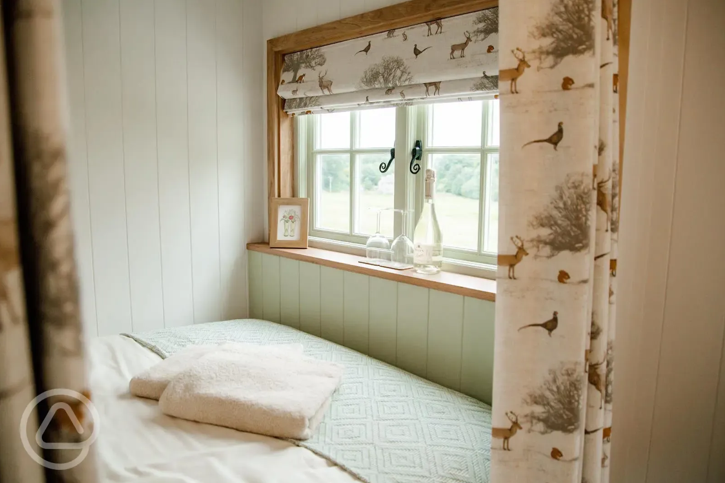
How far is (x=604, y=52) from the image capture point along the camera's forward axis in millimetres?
962

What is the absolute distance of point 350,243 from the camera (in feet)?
7.67

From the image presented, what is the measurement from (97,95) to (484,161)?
62.1 inches

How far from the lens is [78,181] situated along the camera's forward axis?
1.99 metres

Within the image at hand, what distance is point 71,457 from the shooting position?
0.36m

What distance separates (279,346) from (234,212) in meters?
1.04

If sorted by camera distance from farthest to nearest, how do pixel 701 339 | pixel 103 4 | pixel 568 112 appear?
pixel 103 4, pixel 701 339, pixel 568 112

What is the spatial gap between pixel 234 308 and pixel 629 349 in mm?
1876

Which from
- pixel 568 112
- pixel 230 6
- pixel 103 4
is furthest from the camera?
pixel 230 6

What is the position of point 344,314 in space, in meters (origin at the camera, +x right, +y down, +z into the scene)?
(-0.08, 0.31, 2.12)

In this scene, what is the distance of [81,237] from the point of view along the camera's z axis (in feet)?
6.65

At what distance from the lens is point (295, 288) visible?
2343 millimetres

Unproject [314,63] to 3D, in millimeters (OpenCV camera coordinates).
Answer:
(-220, -816, 2270)

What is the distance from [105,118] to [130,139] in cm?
13

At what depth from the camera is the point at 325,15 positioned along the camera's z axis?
86.2 inches

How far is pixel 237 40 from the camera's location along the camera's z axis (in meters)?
2.43

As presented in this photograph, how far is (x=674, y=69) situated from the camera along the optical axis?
1.20 meters

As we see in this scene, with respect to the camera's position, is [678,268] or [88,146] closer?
[678,268]

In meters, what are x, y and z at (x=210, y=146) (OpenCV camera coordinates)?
(-0.73, -0.46, 2.39)

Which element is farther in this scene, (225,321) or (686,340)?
(225,321)

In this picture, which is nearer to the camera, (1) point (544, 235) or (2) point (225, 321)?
(1) point (544, 235)

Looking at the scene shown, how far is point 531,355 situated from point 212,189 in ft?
6.09

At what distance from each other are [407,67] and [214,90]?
1.02 m
